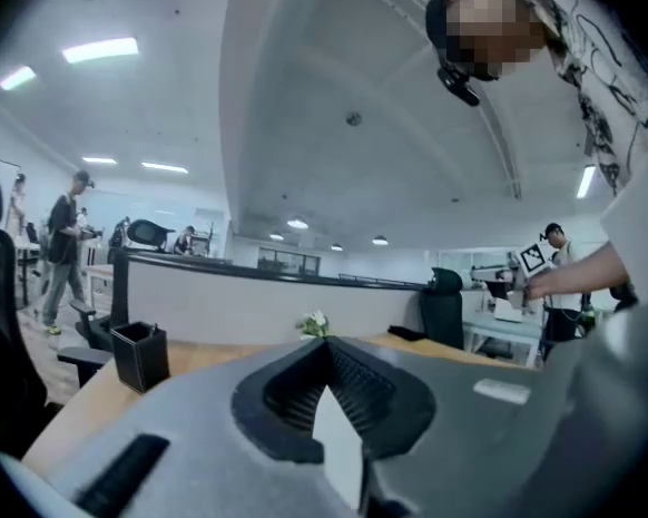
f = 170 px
**Question:** The spot at (448, 197) vs the spot at (431, 221): is the first one nearer the camera? True or false?
**Answer:** true

**Question:** Please tell me the depth of the spot at (285, 162) as seen from the camera. Measure in meters. Number only.
**Answer:** 3.66

**Question:** How far away from the viewer does the spot at (233, 321) sit (meters)? Number only.
**Answer:** 0.51

**Question:** What depth does the camera see the spot at (365, 186) at (meters)? Number only.
**Answer:** 4.42

**Question:** Let me check the distance from the spot at (431, 221) to the spot at (233, 321). Measure in meters. Number only.
**Answer:** 6.19

